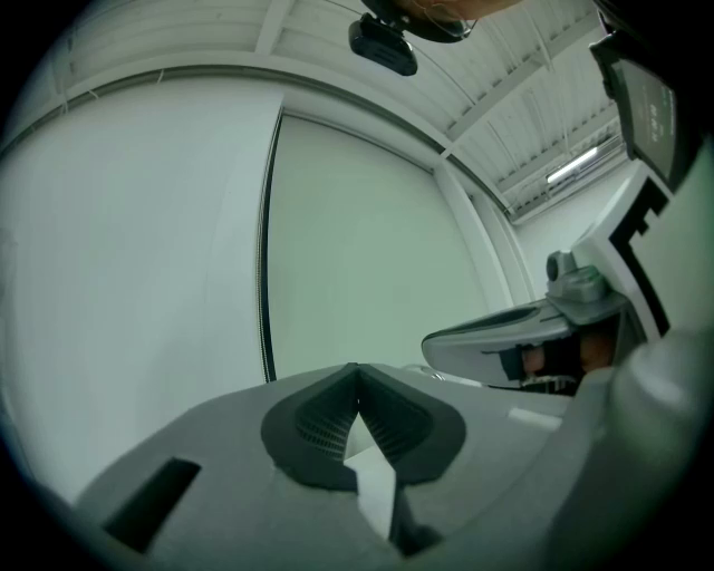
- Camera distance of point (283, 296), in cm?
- The camera is 48.6 centimeters from point (283, 296).
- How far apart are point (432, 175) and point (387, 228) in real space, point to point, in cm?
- That's roughly 123.1 centimeters.
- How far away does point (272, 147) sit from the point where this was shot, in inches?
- About 25.3 inches.
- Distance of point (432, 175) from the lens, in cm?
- Roughly 147.9 centimeters.
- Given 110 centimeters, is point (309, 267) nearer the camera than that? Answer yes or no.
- Yes
